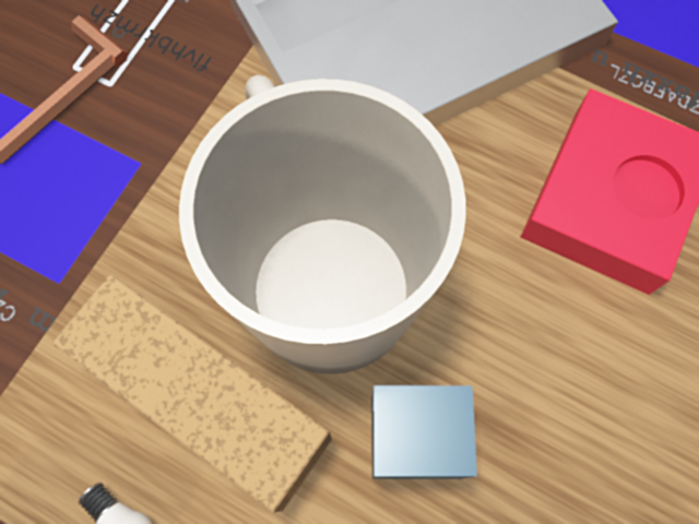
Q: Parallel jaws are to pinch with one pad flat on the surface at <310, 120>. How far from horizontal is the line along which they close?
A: 4°
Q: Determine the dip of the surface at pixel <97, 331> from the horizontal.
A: 0°
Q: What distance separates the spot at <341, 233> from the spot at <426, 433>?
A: 10.7 centimetres
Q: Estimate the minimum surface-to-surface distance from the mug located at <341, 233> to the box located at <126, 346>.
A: 1.2 centimetres
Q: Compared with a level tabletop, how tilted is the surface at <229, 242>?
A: 85°
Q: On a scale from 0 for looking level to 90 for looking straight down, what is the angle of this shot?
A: 71°
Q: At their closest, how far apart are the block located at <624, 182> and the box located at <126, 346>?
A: 12.7 centimetres
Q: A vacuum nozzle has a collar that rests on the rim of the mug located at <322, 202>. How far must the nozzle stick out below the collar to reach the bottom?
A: 9.9 centimetres
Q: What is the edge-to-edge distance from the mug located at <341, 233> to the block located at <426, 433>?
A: 1.1 centimetres
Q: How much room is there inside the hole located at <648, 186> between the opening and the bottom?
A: 0.5 centimetres
